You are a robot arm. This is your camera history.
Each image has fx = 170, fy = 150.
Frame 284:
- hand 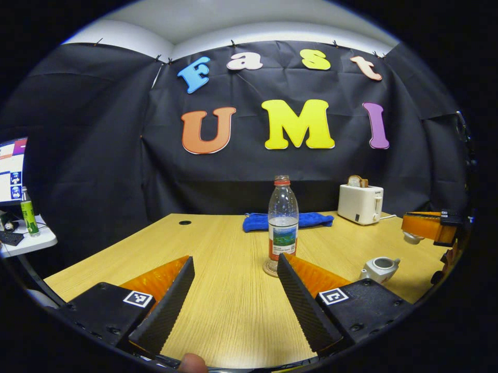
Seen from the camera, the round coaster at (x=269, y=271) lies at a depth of 11.3 in.
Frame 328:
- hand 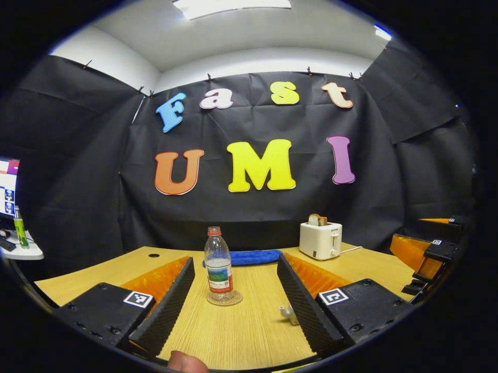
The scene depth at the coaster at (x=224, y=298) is 11.7 in.
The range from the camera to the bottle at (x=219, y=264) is 12.2 in.
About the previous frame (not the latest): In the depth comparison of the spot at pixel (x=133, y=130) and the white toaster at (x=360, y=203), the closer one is the white toaster at (x=360, y=203).
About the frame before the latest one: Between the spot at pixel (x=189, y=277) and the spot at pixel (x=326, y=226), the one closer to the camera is the spot at pixel (x=189, y=277).
